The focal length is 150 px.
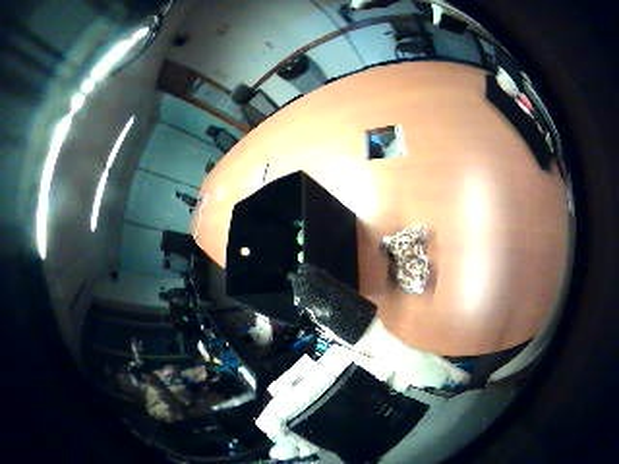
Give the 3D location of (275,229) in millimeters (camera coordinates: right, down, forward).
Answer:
(-112, 4, 521)

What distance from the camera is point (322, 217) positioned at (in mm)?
280

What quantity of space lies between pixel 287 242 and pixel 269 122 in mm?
1167

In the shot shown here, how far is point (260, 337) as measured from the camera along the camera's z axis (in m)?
1.148

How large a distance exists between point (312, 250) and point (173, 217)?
645.1cm

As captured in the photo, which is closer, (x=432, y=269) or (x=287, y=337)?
(x=432, y=269)

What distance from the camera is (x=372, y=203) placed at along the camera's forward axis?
0.440 m

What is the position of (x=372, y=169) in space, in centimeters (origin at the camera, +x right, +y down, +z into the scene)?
(22.9, -20.5, 46.1)

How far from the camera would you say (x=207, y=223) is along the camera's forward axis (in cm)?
154.9

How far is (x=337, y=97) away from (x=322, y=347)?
123.4 cm

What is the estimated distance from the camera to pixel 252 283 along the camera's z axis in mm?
420

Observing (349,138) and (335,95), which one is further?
(335,95)

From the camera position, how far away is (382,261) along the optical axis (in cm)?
38.7

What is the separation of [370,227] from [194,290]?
4614mm

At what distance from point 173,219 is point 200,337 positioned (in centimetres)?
569.5

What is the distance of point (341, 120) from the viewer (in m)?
0.593

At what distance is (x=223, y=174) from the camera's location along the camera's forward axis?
5.137 feet

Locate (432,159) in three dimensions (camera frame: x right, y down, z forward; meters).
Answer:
(0.391, -0.214, 0.334)

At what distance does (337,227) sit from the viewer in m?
0.336

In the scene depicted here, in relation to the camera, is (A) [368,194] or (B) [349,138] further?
(B) [349,138]

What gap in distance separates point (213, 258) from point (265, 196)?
1.184 metres

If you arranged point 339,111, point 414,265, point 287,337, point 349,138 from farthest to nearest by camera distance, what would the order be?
point 287,337 → point 339,111 → point 349,138 → point 414,265

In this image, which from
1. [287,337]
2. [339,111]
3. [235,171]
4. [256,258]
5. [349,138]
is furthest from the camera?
[235,171]
